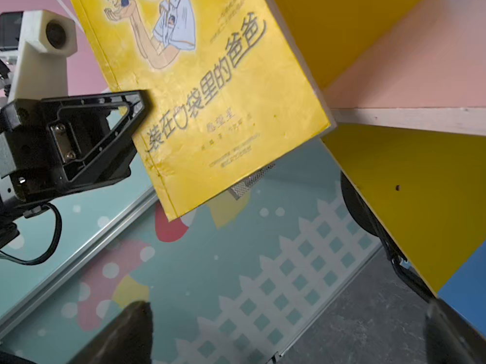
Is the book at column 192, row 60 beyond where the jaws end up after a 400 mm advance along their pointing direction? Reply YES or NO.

NO

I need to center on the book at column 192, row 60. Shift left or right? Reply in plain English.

Pretty sure it's left.

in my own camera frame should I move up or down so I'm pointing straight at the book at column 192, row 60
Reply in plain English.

Up, in the camera frame.

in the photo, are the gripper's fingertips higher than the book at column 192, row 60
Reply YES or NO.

NO.

